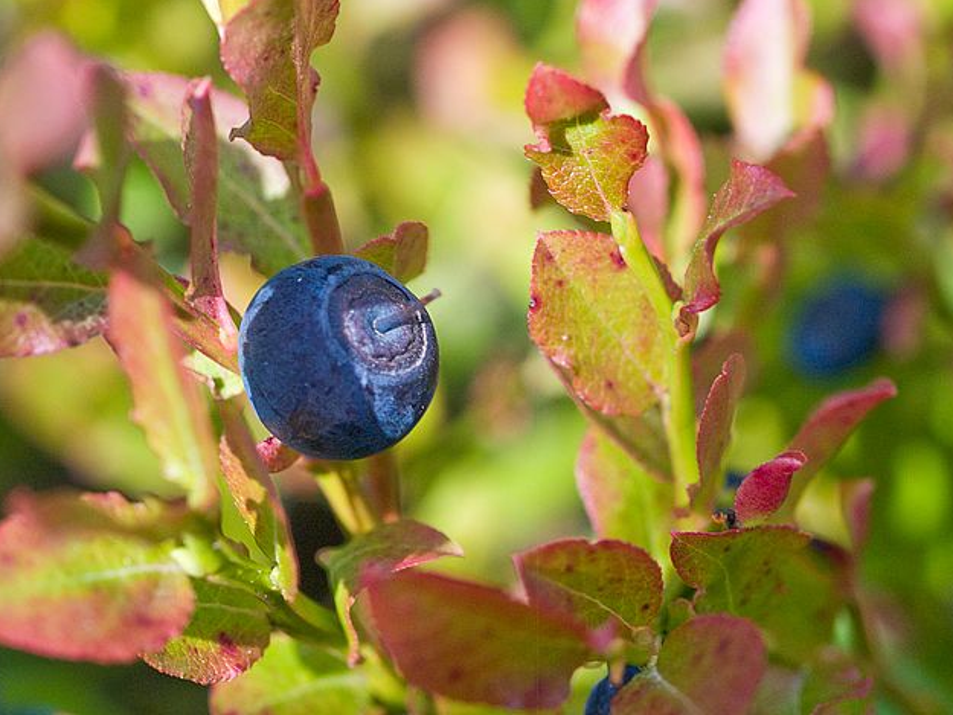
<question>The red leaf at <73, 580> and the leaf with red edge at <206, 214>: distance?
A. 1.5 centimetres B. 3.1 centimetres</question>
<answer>A.</answer>
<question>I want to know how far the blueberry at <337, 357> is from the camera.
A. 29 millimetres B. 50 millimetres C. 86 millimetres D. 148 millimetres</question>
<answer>C.</answer>
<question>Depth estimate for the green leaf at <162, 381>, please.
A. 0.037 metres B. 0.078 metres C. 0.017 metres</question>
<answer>B.</answer>
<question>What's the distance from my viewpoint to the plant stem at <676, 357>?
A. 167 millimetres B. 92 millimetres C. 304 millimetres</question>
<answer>B.</answer>
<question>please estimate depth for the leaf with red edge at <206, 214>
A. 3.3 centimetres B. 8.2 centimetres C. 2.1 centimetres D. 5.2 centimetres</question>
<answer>B.</answer>
